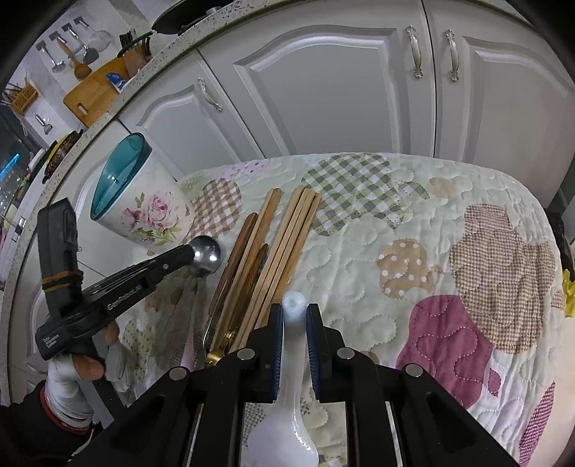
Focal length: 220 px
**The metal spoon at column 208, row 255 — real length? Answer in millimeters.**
41

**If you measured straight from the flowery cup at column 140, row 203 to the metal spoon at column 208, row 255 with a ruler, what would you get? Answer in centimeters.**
10.3

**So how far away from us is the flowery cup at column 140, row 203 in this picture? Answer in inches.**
7.9

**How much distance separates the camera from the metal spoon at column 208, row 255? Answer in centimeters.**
21.4

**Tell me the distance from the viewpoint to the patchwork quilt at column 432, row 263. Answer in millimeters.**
146

